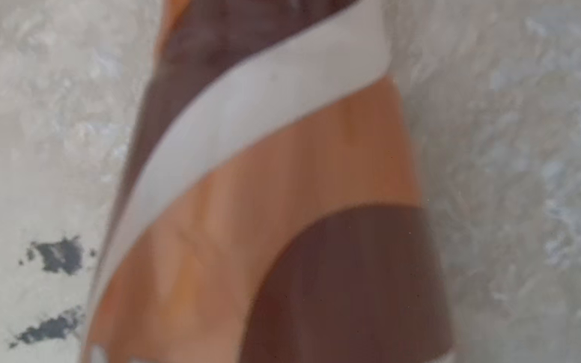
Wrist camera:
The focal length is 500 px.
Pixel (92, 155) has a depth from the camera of 120 mm.
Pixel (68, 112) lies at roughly 120 mm from the camera.
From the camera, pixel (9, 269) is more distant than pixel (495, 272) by 22 mm.
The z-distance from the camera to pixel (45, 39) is 120 mm.
